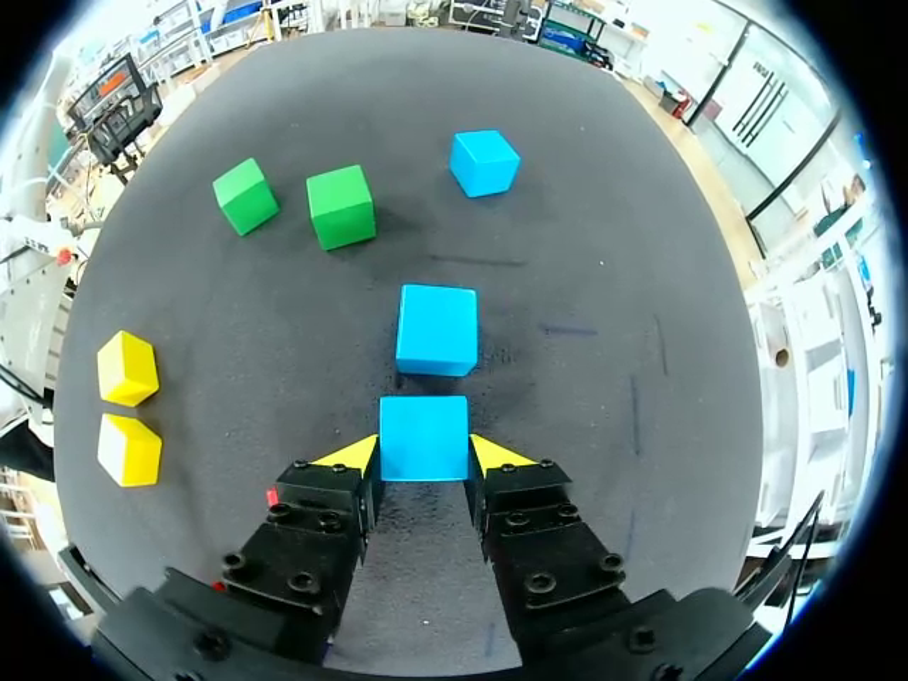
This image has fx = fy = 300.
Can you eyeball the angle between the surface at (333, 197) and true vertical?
Roughly 89°

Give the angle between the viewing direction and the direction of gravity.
Roughly 18°

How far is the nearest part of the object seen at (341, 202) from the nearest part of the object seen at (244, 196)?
Roughly 0.03 m

